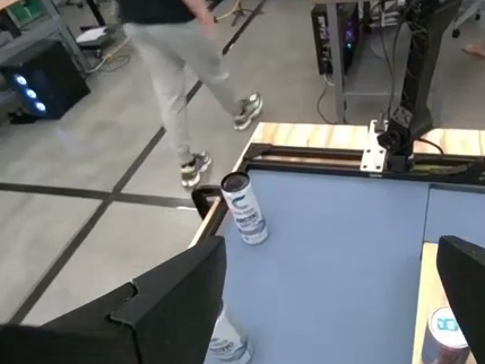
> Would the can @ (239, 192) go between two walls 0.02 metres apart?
no
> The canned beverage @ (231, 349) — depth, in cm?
53.6
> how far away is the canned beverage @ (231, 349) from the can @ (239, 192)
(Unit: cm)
25.4
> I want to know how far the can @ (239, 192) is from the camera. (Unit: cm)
64.4
